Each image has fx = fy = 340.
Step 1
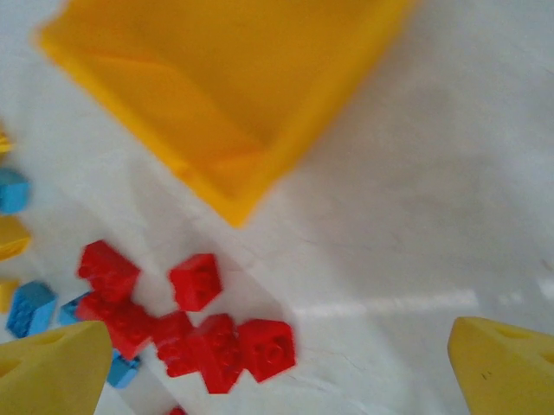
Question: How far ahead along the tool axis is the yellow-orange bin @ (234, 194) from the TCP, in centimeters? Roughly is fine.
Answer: 7 centimetres

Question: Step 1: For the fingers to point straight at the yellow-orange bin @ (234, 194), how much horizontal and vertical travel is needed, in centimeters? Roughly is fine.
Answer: 2 centimetres to the left, then 1 centimetre up

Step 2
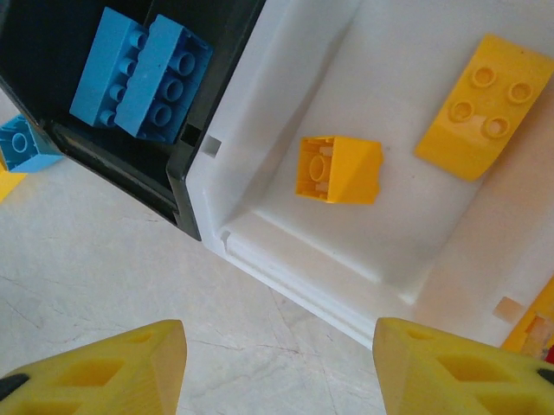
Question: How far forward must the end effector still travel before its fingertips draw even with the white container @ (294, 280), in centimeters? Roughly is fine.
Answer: 6 centimetres

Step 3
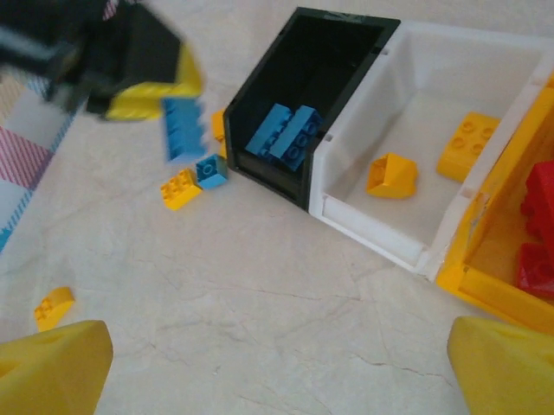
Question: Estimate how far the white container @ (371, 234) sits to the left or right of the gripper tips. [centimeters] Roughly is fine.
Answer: 8 centimetres to the right

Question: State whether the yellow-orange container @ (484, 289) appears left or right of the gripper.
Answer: right

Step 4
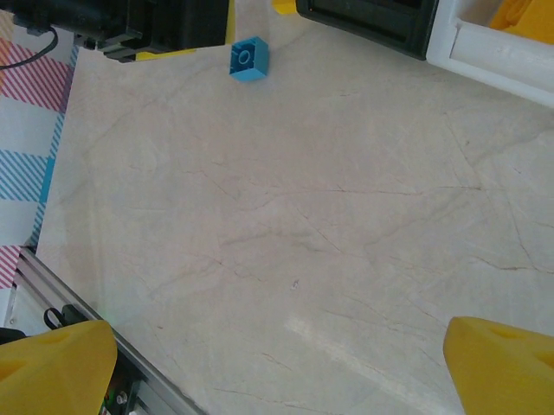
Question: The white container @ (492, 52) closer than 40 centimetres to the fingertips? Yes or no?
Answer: yes

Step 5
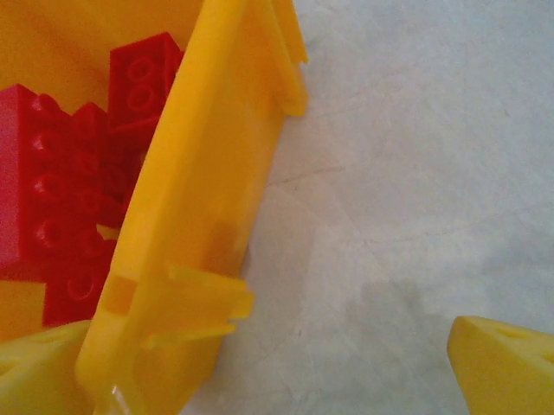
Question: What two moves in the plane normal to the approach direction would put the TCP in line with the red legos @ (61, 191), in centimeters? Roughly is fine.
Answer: 7 centimetres to the left, then 3 centimetres up

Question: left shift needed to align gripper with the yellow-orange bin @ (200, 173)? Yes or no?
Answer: yes

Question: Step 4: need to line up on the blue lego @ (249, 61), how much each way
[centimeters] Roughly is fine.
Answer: 2 centimetres to the left, then 6 centimetres up

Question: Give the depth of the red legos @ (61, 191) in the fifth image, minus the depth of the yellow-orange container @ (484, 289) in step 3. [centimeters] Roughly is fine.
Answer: -12 centimetres

